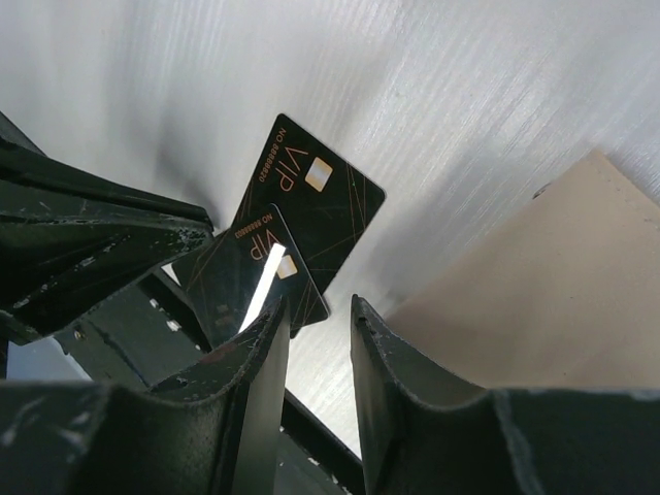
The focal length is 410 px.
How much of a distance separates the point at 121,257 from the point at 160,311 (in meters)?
0.077

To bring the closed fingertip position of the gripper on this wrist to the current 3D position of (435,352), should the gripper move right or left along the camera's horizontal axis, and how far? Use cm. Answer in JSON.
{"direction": "right", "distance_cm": 4.0}

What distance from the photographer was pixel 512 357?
120 millimetres

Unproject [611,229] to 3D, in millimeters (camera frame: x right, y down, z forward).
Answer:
(69, -5, 99)

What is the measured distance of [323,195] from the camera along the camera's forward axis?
0.510ft

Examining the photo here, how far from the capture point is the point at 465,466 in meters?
0.040

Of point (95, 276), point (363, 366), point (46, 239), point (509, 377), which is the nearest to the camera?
point (363, 366)

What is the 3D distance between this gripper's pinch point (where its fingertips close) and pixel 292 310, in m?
0.036

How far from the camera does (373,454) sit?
0.079m

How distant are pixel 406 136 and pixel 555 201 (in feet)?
0.163

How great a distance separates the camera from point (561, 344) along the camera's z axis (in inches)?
4.31

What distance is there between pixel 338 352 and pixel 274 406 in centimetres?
7.8

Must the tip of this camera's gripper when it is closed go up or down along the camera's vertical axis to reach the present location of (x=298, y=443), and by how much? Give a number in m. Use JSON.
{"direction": "down", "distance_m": 0.078}

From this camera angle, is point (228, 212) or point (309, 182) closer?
point (309, 182)

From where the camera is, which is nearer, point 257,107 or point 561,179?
point 561,179

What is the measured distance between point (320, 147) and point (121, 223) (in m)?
0.082

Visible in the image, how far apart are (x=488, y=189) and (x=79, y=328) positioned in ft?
0.933

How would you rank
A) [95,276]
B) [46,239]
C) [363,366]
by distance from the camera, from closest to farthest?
[363,366] < [46,239] < [95,276]

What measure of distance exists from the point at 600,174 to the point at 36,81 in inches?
11.40

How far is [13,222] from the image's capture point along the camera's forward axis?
128 millimetres

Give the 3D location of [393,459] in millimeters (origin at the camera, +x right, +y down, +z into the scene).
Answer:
(10, 32, 62)

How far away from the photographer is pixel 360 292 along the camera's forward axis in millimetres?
160

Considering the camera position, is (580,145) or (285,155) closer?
(580,145)

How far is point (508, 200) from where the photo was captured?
4.79 inches

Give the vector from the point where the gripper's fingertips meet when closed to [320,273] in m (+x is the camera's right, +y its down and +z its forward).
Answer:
(0.000, -0.011, 0.018)

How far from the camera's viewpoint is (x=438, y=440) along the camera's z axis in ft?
0.154

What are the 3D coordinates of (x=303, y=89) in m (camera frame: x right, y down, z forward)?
(-0.010, -0.059, 0.147)
